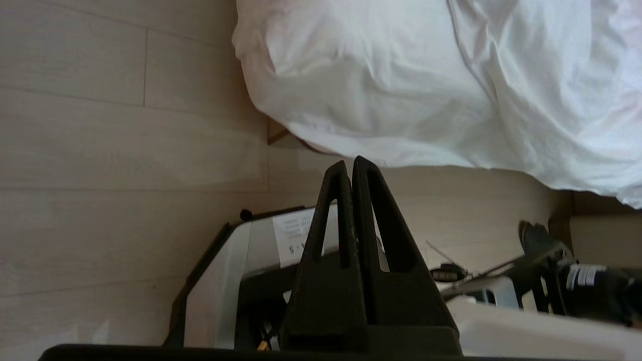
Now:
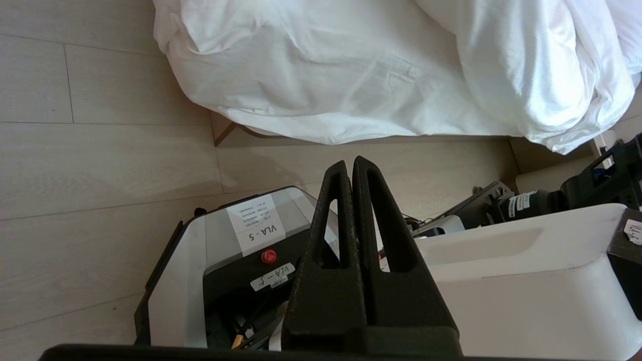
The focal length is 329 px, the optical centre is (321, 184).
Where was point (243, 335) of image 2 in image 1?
[267, 342]
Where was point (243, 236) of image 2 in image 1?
[284, 248]
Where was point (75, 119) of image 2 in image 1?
[146, 102]
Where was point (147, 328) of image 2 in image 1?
[183, 322]
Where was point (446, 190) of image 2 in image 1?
[491, 220]
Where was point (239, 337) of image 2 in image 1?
[264, 343]
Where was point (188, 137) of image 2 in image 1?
[245, 132]
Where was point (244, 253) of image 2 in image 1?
[281, 264]
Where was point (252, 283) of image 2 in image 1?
[284, 294]
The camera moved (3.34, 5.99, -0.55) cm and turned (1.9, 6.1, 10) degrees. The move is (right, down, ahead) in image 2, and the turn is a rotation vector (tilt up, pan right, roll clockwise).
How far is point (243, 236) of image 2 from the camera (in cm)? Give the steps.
Same point in image 1: (284, 248)
Lens distortion: small
Without the rotation = (284, 248) rotated by (-1.9, -6.1, -10) degrees = (261, 269)
Parallax in y = 269 - 236 = 33 px
Pixels from centre = 269 - 184 = 85 px
Depth = (focal length × move down - pixels from centre × move ahead) / parallax = (329 × 5.99 - 85 × (-0.55)) / 33 = (1970.71 - (-46.75)) / 33 = 2017.46 / 33 = 61.1 cm
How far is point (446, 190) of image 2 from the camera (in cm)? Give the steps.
Same point in image 1: (491, 220)
Lens distortion: small
Without the rotation = (491, 220) rotated by (-1.9, -6.1, -10) degrees = (454, 203)
Parallax in y = 203 - 190 = 13 px
Pixels from centre = 203 - 184 = 19 px
Depth = (focal length × move down - pixels from centre × move ahead) / parallax = (329 × 5.99 - 19 × (-0.55)) / 13 = (1970.71 - (-10.45)) / 13 = 1981.16 / 13 = 152.4 cm
